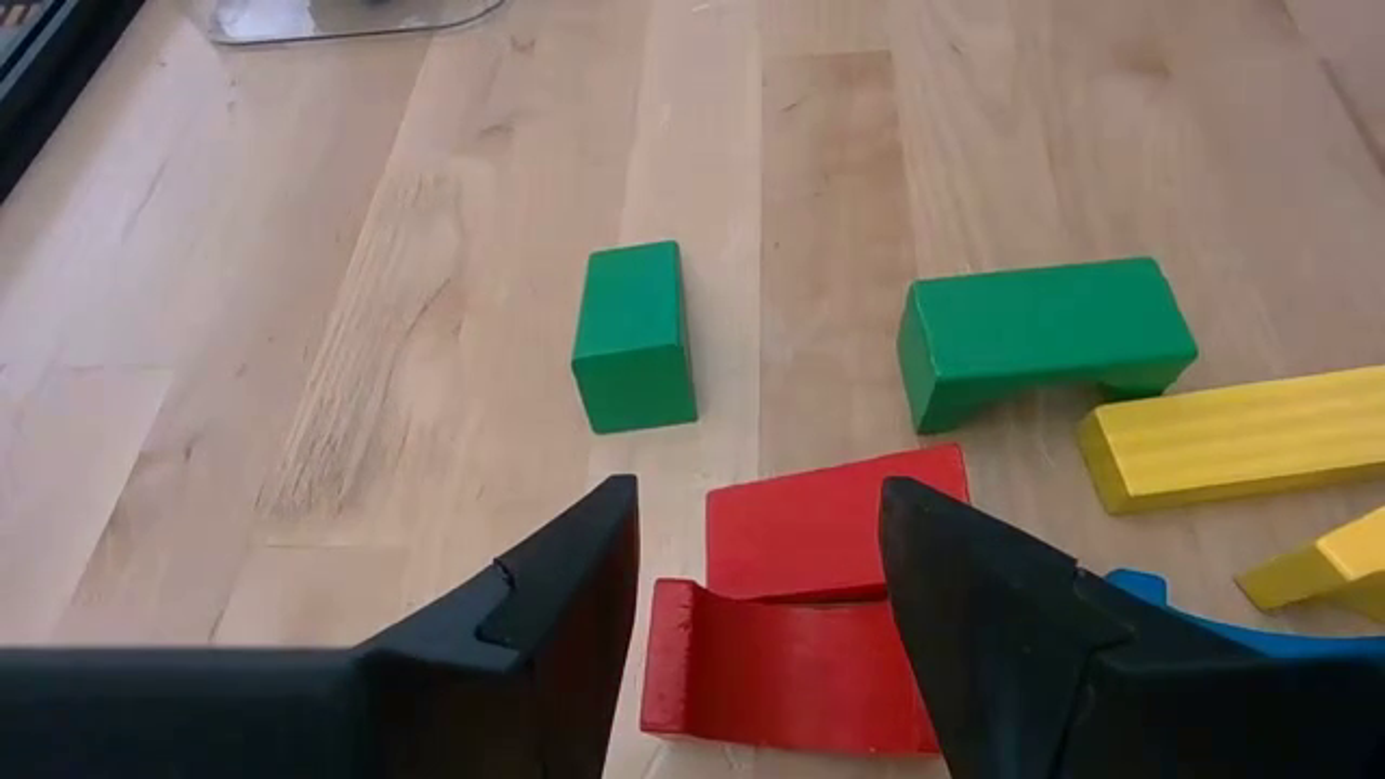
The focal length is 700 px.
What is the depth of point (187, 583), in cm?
18.8
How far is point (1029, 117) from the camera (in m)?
0.237
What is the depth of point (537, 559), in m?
0.077
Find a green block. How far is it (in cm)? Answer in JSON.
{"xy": [1007, 332], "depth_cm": 16.6}
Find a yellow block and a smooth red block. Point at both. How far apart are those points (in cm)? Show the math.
Yellow block: at (1271, 436), depth ≈ 16.2 cm
Smooth red block: at (790, 522), depth ≈ 16.7 cm
Difference in the image plane ≈ 11.4 cm
Depth difference = 16.7 - 16.2 = 0.5 cm
Distance = sqrt(difference in the image plane^2 + depth difference^2) = sqrt(11.4^2 + 0.5^2) = 11.4 cm
